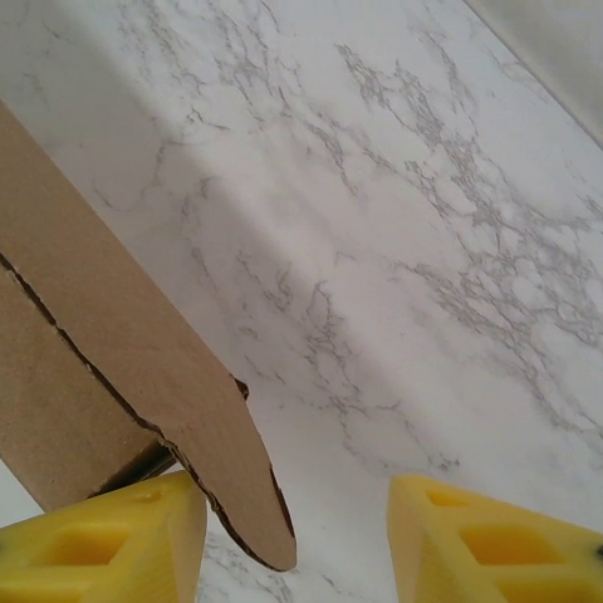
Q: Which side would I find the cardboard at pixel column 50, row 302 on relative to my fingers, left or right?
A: Left, I think.
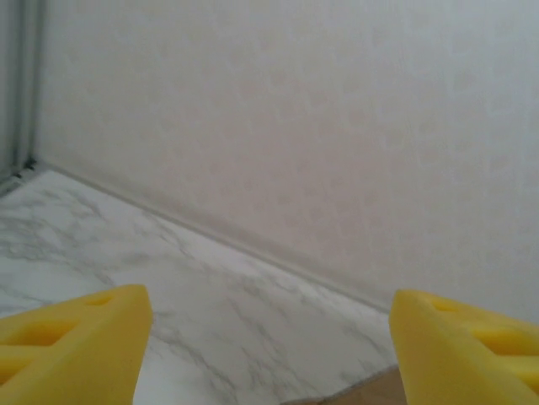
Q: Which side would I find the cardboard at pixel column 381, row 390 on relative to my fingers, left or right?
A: Right, I think.
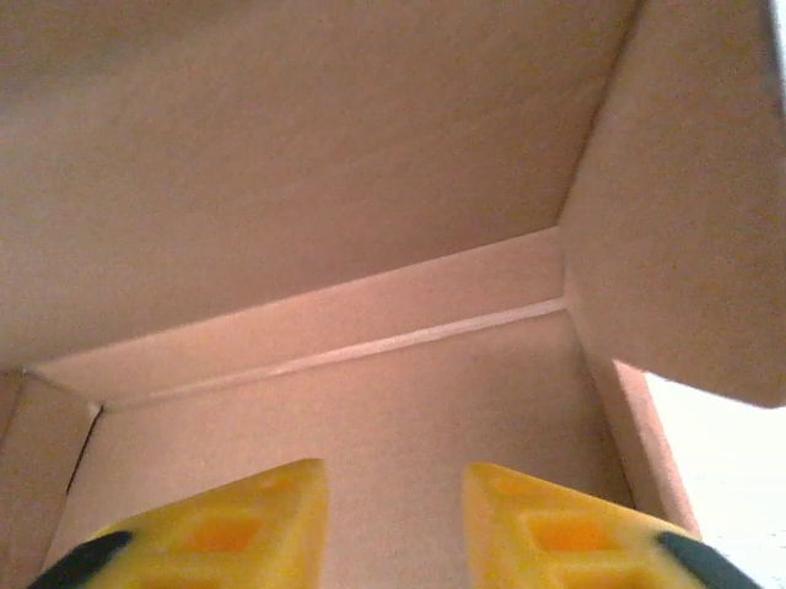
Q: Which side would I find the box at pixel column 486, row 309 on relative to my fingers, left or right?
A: Right, I think.
